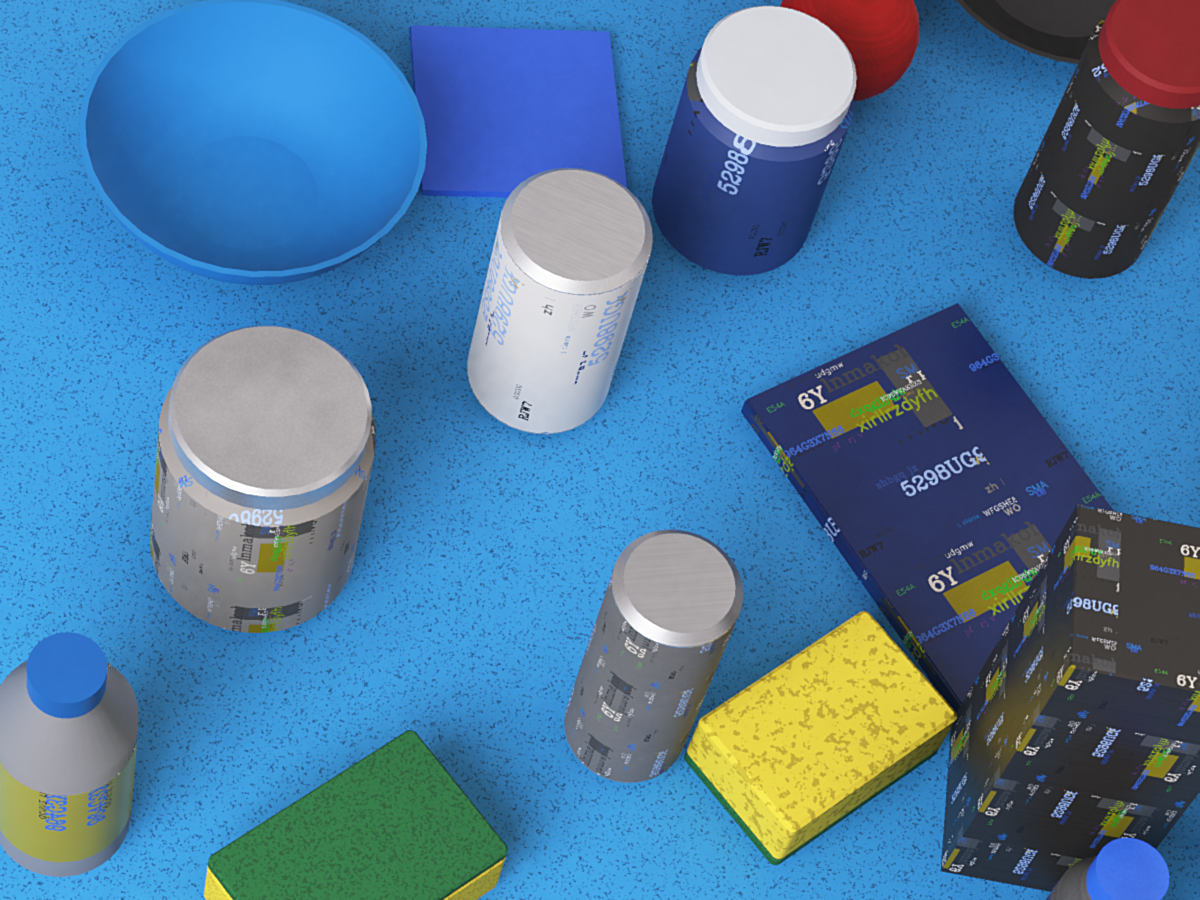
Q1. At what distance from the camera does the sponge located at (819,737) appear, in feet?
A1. Roughly 4.3 feet

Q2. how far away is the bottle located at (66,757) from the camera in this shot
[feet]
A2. Roughly 3.9 feet

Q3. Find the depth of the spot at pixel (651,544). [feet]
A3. Roughly 4.1 feet

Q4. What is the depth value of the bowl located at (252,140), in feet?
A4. Roughly 4.8 feet

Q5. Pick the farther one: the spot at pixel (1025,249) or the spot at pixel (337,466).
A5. The spot at pixel (1025,249)

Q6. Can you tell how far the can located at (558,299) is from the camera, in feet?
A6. Roughly 4.3 feet

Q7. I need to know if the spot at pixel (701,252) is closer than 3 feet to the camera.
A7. No

